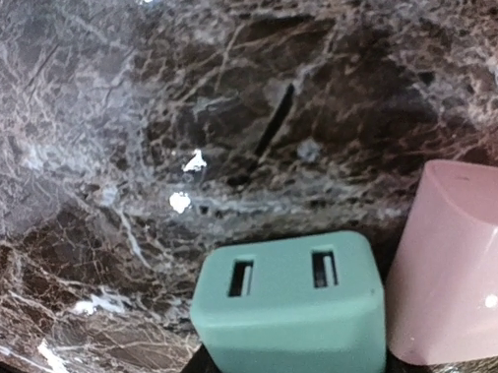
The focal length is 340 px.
If this photo were rotated a quarter turn counterclockwise, would the teal plug @ <286, 313> end up above or below the pink plug @ <495, 237>?
A. above
B. below
B. below

In pixel coordinates with the origin at the top-left and y increasing downward, which has the smaller y value: the teal plug @ <286, 313> or the pink plug @ <495, 237>?
A. the teal plug
B. the pink plug
B. the pink plug

Is the x-value of the pink plug @ <495, 237> larger than that of the teal plug @ <286, 313> in the image?
A. no
B. yes
B. yes

